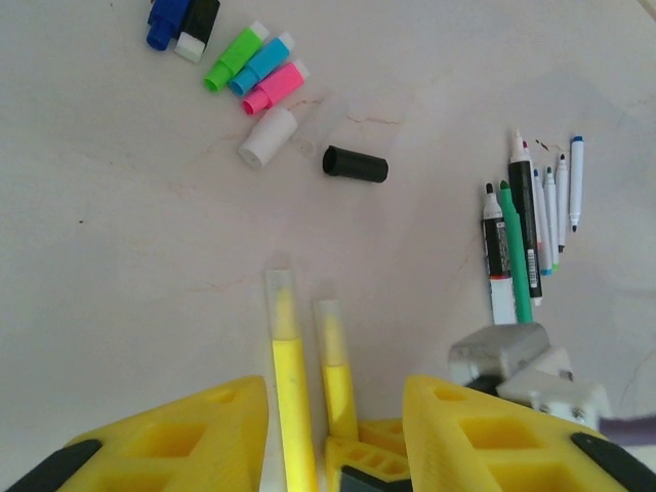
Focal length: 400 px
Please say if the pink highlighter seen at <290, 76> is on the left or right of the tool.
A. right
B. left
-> B
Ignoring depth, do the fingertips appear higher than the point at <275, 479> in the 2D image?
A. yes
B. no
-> A
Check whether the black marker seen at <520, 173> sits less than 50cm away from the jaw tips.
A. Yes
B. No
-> A
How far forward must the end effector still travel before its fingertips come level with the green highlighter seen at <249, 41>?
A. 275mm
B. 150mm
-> B
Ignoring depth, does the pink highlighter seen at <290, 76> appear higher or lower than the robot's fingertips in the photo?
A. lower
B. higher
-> B
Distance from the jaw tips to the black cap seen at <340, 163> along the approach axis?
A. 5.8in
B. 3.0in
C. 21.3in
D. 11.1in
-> A
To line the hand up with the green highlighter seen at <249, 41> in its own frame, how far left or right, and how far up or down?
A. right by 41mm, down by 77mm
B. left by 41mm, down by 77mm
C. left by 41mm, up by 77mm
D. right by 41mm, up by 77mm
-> C
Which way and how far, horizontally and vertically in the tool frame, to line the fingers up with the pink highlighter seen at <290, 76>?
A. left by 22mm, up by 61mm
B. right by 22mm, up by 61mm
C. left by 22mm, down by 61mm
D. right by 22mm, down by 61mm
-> A
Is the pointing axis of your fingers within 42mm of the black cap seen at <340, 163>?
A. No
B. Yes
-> B
